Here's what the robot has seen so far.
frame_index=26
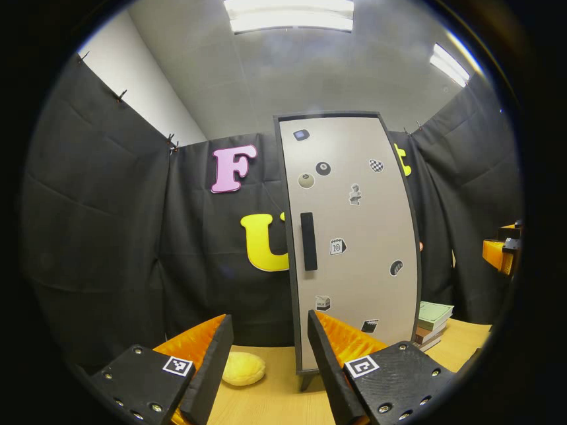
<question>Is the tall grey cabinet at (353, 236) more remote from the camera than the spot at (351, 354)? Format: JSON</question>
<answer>{"answer": true}</answer>
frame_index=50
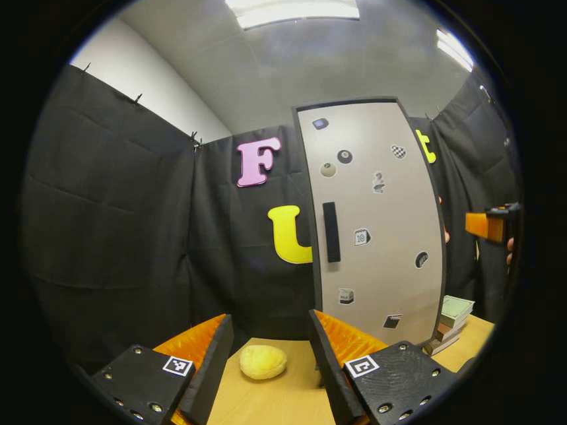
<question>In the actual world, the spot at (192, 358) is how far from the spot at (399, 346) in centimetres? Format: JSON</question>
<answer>{"answer_cm": 11.0}</answer>
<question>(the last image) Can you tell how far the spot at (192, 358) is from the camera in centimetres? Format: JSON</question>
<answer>{"answer_cm": 7.8}</answer>
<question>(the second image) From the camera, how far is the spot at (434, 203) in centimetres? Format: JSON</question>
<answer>{"answer_cm": 35.3}</answer>
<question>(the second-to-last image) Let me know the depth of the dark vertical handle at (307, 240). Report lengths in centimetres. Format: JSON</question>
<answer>{"answer_cm": 40.1}</answer>
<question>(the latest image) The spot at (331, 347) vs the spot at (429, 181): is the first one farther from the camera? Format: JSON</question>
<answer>{"answer": false}</answer>
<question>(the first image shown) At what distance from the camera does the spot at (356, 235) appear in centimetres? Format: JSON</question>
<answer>{"answer_cm": 40.6}</answer>
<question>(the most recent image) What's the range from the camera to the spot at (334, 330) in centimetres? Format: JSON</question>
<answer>{"answer_cm": 11.3}</answer>
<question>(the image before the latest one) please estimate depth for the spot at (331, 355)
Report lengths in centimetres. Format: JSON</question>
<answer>{"answer_cm": 8.3}</answer>
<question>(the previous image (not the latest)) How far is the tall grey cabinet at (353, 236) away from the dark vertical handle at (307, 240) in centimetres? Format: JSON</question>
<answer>{"answer_cm": 9.4}</answer>
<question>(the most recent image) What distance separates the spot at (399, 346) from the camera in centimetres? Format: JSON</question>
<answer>{"answer_cm": 7.7}</answer>
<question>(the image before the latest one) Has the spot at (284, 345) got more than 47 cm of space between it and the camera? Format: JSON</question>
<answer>{"answer": true}</answer>
